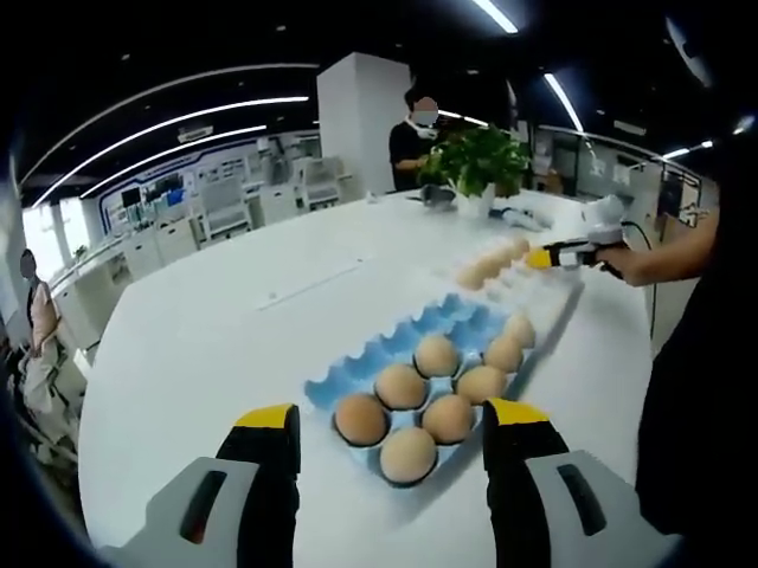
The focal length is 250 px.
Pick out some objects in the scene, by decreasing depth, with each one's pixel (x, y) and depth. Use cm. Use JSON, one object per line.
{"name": "white office chair", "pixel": [316, 179], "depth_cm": 254.1}
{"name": "white cabinet", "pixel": [277, 204], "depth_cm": 232.0}
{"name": "white office chair", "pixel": [225, 208], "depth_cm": 192.6}
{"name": "green potted plant", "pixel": [481, 165], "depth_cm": 66.0}
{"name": "brown egg", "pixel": [521, 246], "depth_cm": 46.4}
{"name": "brown egg", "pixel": [489, 266], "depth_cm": 38.8}
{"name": "brown egg", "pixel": [469, 278], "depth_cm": 35.8}
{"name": "white egg carton", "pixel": [547, 297], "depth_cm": 32.8}
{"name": "blue egg carton", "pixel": [471, 327], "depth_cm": 29.5}
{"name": "brown egg", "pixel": [519, 327], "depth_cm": 25.4}
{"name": "brown egg", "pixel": [435, 356], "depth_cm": 22.5}
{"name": "brown egg", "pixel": [505, 353], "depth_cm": 22.1}
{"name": "brown egg", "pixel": [398, 386], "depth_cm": 19.7}
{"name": "brown egg", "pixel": [477, 385], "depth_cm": 19.3}
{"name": "brown egg", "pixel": [360, 419], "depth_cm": 17.6}
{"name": "brown egg", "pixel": [449, 419], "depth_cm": 16.6}
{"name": "brown egg", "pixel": [408, 454], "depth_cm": 14.4}

